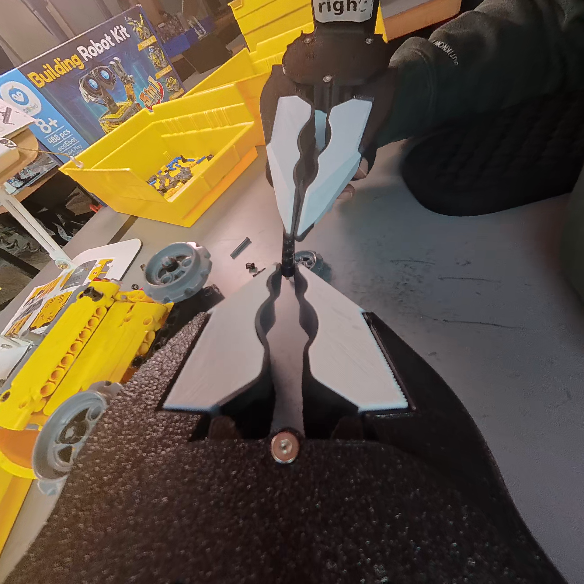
3D distance between the yellow model at x=78, y=341 and the black beam at x=287, y=252 (cm): 14
the black beam at x=287, y=252 distance from viewpoint (cm): 14
measured depth of the yellow model at x=78, y=341 (cm): 15
viewer distance to the surface at x=126, y=295 (cm): 17
depth order the surface at x=545, y=498 vs the surface at x=273, y=335 - farther: surface at x=273, y=335
depth diff the surface at x=124, y=286 - the surface at x=149, y=307 (cm): 18
camera depth of the surface at x=313, y=245 (cm): 26
